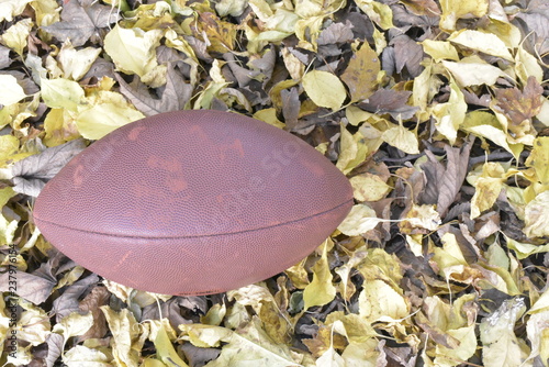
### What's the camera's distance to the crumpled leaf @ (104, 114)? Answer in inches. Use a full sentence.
The z-distance from the camera to the crumpled leaf @ (104, 114) is 31.5 inches.

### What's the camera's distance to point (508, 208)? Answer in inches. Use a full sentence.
The z-distance from the camera to point (508, 208) is 30.9 inches.

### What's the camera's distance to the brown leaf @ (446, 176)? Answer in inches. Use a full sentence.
The z-distance from the camera to the brown leaf @ (446, 176) is 31.0 inches.

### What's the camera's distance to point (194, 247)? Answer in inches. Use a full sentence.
The z-distance from the camera to point (194, 247) is 26.5 inches.

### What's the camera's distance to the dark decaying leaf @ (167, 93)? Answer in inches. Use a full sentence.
The z-distance from the camera to the dark decaying leaf @ (167, 93) is 32.2 inches.

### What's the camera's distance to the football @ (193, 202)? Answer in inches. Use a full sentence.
The z-distance from the camera to the football @ (193, 202) is 26.4 inches.

